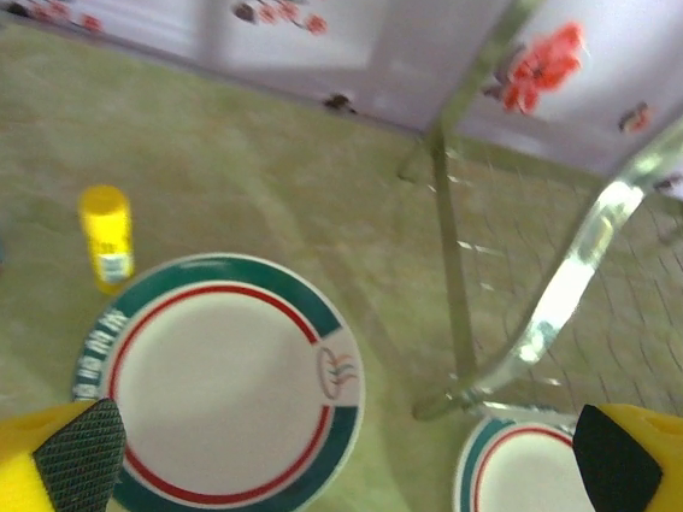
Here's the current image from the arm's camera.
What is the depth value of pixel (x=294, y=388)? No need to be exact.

364 millimeters

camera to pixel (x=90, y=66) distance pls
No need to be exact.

475 millimeters

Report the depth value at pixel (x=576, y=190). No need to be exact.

615 millimeters

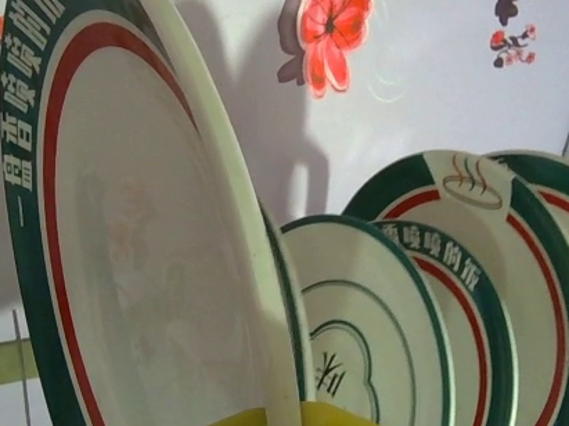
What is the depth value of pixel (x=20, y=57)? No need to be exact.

168 millimeters

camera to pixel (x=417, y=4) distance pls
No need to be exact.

490 millimeters

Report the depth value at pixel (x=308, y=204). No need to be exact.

515 millimeters

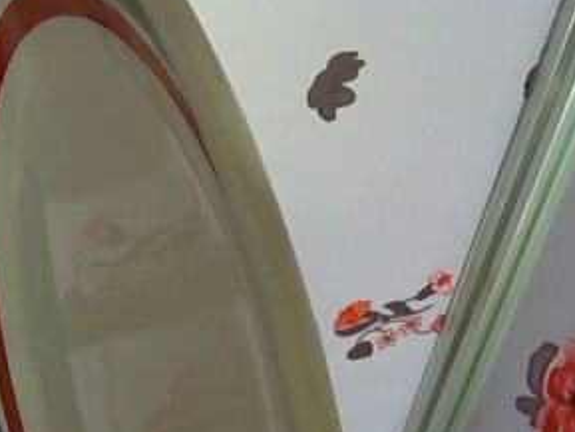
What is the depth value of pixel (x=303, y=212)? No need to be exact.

485 millimeters

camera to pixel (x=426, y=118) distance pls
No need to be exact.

488 millimeters

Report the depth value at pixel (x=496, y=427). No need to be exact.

621 millimeters

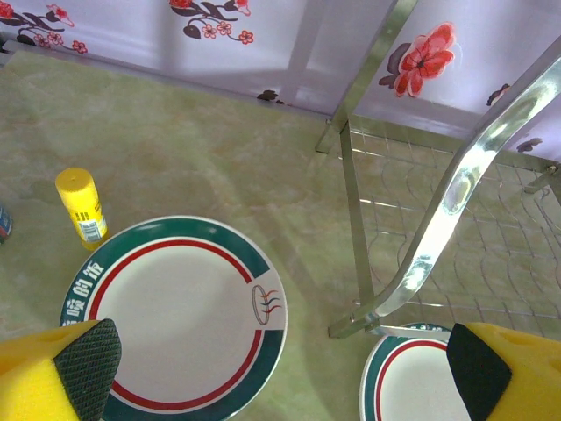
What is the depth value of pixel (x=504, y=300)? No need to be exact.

451 millimeters

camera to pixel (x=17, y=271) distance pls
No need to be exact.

318 millimeters

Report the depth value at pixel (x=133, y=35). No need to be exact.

477 millimeters

